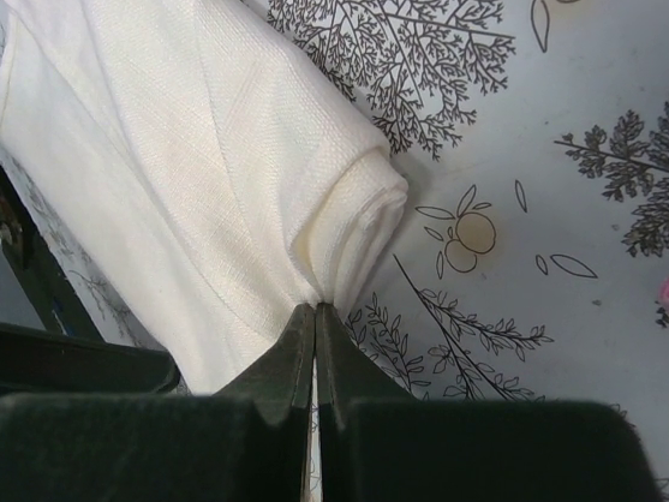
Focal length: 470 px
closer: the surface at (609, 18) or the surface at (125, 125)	The surface at (609, 18)
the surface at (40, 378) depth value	196 millimetres
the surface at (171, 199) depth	159 millimetres
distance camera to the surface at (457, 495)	30 millimetres
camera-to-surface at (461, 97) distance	103 millimetres
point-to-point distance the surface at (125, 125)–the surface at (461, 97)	121 millimetres
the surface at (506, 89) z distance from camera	97 millimetres
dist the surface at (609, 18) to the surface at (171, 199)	131 millimetres
